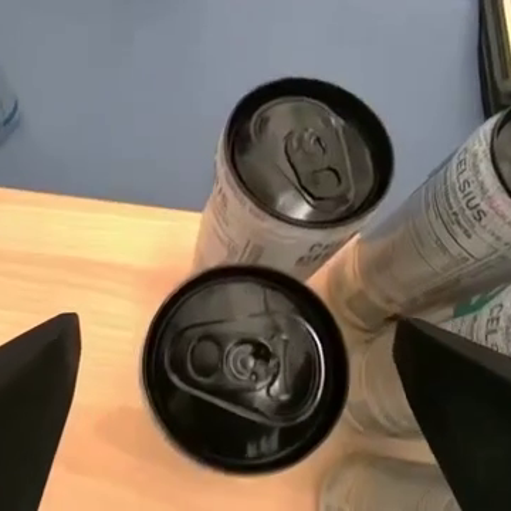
the white can located at (374, 483) in-plane fingertip correction (cm; positive means right and down) ... [6.7, 11.5]
